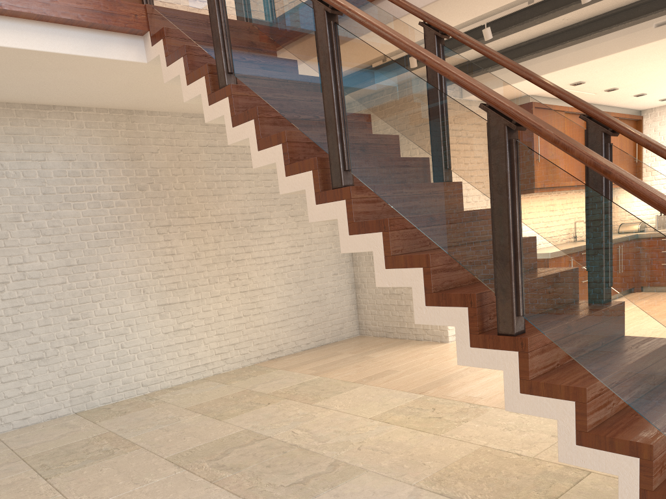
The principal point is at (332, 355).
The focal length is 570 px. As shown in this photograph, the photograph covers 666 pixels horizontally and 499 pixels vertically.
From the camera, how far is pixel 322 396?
5196 millimetres

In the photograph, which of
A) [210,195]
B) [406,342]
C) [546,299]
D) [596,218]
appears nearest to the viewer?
[596,218]

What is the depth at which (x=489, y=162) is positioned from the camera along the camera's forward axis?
2.39 metres

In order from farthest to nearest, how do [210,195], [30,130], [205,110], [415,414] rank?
1. [210,195]
2. [30,130]
3. [415,414]
4. [205,110]

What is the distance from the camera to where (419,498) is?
306cm

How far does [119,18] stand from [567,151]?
11.5ft

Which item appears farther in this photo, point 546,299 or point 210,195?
point 210,195

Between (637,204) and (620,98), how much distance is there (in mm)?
6038

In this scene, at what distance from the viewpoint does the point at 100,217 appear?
5.55 metres

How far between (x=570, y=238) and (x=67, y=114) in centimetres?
490

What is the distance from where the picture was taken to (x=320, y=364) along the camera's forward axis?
652cm

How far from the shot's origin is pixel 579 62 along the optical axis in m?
5.61

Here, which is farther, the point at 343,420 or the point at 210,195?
the point at 210,195

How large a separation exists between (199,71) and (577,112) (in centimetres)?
577

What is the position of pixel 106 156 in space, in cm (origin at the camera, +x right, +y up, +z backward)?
(-221, 195, -554)

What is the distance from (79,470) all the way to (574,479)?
10.7ft

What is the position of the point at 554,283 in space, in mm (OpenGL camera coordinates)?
(912, 295, -2334)

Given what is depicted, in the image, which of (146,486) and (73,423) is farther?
(73,423)

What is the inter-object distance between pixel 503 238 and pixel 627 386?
0.78 m

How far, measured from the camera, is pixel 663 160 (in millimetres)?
8843

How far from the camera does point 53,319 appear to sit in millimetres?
5351

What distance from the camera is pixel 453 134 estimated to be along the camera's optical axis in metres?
2.54

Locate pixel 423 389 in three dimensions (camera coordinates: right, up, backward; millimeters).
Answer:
(811, -308, -5071)
